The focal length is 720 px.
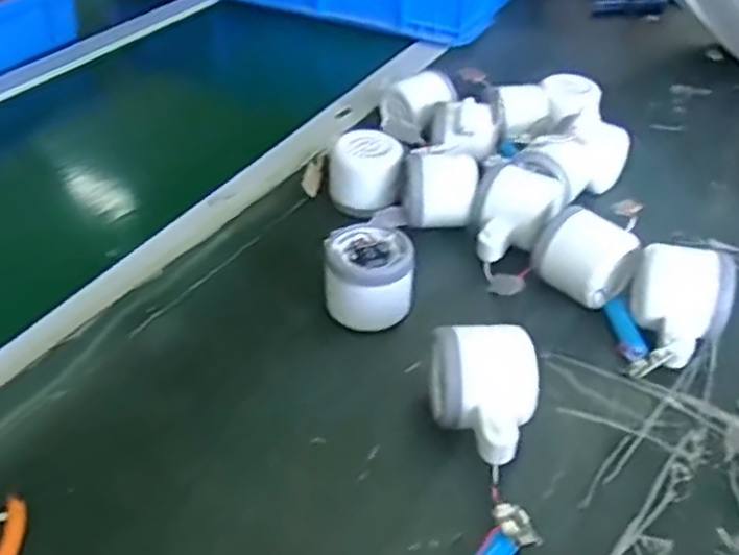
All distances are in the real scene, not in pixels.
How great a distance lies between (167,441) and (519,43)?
0.699 meters

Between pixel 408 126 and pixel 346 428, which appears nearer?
pixel 346 428

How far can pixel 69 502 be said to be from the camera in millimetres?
385

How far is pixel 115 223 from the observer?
116.3 cm

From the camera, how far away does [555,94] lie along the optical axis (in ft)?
2.216

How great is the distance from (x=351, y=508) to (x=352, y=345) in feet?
0.398

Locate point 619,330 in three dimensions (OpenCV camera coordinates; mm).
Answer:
(170, 36, 493)

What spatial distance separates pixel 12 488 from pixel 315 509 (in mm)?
161

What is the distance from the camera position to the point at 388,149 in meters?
0.581

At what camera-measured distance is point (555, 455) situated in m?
0.420

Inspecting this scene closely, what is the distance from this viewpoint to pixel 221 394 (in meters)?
0.447

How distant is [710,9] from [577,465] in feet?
1.942

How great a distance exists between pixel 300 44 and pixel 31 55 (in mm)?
395

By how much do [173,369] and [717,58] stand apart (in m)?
0.744

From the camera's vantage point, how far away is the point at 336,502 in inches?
15.54

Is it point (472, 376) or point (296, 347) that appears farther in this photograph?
point (296, 347)

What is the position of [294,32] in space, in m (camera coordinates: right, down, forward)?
(-0.109, -0.358, 1.061)

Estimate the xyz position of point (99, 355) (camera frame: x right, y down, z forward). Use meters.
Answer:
(-0.168, 0.048, 0.451)

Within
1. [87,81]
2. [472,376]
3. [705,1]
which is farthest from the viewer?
[87,81]

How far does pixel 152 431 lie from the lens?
1.391 feet

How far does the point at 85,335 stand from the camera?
45.5 cm

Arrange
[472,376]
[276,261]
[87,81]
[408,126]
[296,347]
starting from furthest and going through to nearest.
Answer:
[87,81], [408,126], [276,261], [296,347], [472,376]

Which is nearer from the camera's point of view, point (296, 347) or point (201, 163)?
point (296, 347)
